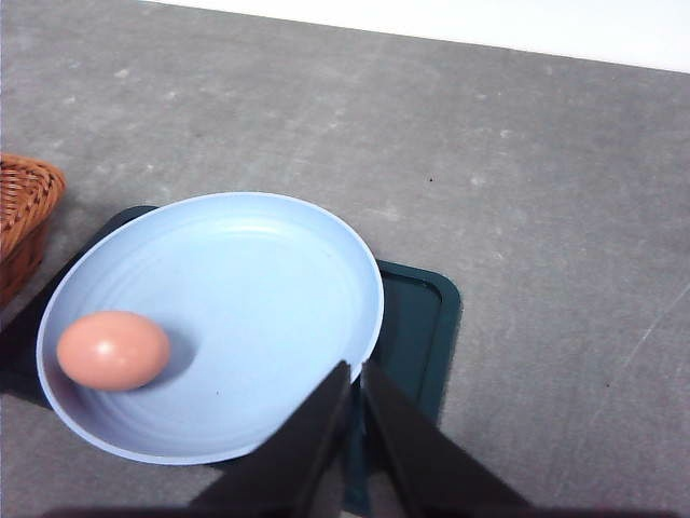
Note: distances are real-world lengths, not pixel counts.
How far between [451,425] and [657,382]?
0.429 ft

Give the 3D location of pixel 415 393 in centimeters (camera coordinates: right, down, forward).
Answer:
(3.6, 7.9, 28.4)

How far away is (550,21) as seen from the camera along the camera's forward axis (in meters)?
0.57

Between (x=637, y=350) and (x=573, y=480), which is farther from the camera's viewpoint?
(x=637, y=350)

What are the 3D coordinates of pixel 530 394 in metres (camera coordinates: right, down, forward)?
(0.104, 0.081, 0.289)

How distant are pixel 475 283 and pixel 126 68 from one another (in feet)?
1.54

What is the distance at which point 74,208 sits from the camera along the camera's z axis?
0.39 meters

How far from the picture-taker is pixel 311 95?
52.5cm

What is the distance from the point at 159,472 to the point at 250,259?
14.3 centimetres

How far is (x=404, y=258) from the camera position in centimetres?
36.3

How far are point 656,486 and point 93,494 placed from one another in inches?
11.36

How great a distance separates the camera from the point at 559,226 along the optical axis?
389mm

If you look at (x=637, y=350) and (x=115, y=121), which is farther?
(x=115, y=121)

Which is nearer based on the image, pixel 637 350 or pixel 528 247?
pixel 637 350

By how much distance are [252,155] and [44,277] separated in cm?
19.4

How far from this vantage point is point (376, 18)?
627 millimetres

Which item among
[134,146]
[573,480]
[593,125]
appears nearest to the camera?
[573,480]

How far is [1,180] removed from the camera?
13.47 inches

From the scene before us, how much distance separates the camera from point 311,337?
0.980 feet

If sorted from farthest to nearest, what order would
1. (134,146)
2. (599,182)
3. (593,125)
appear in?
1. (593,125)
2. (134,146)
3. (599,182)

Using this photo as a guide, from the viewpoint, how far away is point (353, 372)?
0.373ft

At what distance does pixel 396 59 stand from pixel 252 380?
0.45 meters

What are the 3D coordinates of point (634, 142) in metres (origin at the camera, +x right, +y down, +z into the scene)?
(0.269, -0.110, 0.471)
